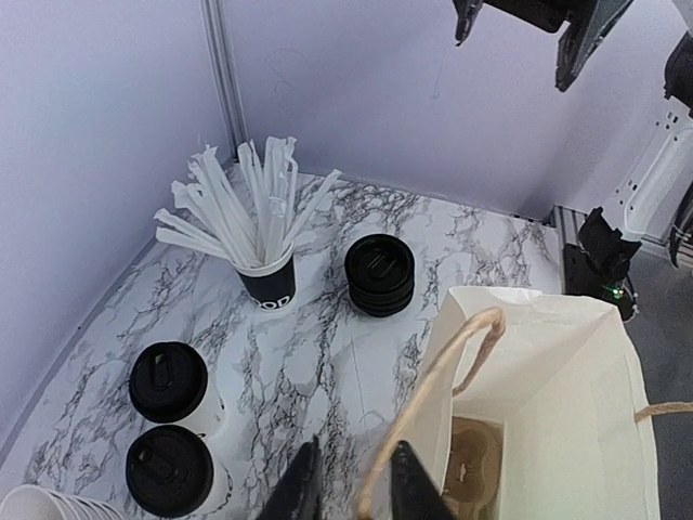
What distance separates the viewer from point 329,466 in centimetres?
36.9

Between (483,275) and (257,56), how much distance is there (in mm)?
610

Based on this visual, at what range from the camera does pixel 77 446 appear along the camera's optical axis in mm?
360

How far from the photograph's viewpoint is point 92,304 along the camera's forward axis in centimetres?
51.8

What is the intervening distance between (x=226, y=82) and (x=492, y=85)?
21.45 inches

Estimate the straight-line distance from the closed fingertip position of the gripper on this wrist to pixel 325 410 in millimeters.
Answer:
344

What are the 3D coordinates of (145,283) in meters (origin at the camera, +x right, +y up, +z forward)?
(-0.350, -0.027, 0.549)

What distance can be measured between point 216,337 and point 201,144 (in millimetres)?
447

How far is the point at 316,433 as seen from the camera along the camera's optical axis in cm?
39.5

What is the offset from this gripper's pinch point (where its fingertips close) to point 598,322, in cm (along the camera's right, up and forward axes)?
(15.0, 1.9, 9.6)

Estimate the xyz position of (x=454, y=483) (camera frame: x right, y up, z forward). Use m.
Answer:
(0.106, -0.227, 0.329)

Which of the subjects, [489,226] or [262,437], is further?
[489,226]

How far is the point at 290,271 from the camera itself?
469 millimetres

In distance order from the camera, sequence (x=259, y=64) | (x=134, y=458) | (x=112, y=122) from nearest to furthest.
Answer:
(x=134, y=458) < (x=112, y=122) < (x=259, y=64)

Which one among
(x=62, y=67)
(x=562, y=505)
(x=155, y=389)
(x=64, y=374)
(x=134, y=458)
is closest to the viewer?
(x=562, y=505)

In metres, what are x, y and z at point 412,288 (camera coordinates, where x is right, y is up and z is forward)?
(0.077, -0.028, 0.477)

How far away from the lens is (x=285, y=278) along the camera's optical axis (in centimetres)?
46.2

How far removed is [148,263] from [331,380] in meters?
0.39

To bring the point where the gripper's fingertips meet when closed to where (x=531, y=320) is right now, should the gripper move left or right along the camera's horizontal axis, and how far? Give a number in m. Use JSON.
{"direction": "right", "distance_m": 0.106}

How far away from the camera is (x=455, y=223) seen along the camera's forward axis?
2.049 feet

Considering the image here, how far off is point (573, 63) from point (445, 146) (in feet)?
1.87

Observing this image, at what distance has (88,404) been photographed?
1.318 feet

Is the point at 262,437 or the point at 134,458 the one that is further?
the point at 262,437

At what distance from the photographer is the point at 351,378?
441 mm

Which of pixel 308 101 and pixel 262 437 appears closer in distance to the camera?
pixel 262 437

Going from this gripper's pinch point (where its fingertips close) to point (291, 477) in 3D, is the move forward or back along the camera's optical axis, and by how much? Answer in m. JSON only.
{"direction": "back", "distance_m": 0.019}

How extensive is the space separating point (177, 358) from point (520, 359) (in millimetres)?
309
